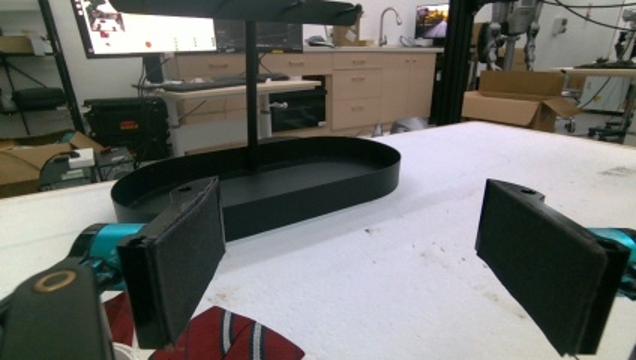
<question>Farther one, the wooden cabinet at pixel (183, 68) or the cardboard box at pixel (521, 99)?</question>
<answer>The wooden cabinet</answer>
